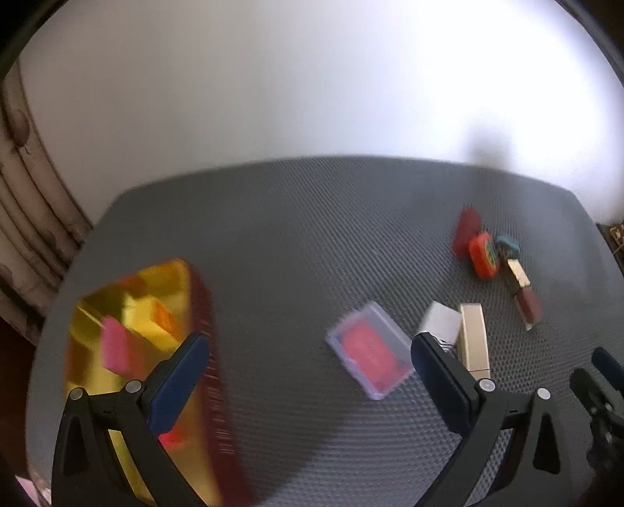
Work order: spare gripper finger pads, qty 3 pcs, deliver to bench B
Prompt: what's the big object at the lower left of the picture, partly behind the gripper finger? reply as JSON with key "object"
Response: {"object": "open container with a gold interior"}

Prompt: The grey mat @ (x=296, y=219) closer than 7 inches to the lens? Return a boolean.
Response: False

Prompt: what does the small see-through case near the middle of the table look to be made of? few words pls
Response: clear plastic

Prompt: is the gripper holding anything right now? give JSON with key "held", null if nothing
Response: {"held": null}

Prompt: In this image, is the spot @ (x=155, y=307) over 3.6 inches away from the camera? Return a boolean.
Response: True

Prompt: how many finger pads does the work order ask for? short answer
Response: 3 pcs

